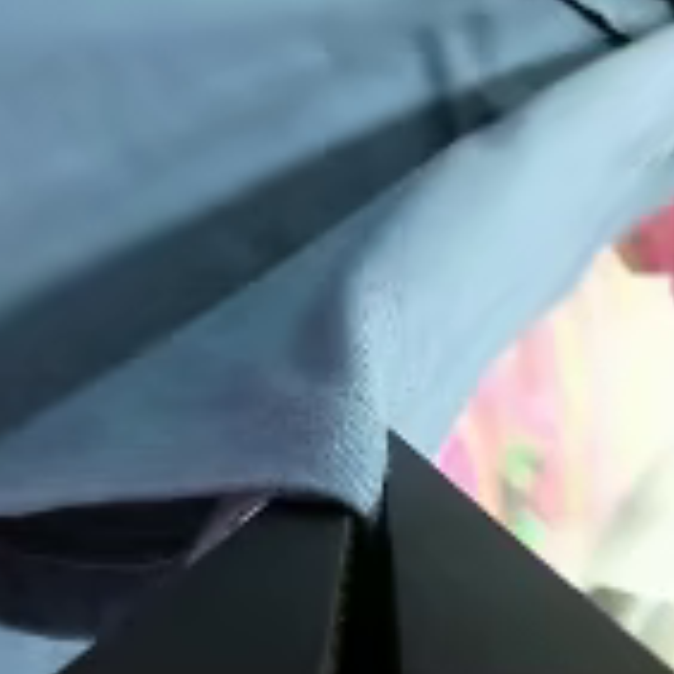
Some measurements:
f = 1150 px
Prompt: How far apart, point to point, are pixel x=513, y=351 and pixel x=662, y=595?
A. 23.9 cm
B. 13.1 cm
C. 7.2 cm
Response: A.

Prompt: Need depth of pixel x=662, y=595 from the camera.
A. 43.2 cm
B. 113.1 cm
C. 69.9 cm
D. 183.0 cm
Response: C.

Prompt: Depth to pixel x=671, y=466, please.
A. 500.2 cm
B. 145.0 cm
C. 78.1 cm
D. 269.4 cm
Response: C.

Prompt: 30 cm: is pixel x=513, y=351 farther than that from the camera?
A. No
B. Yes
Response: B.

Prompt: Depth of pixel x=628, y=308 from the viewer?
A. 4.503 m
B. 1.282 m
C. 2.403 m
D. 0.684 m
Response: D.

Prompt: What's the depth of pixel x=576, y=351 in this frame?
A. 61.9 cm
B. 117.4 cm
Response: A.

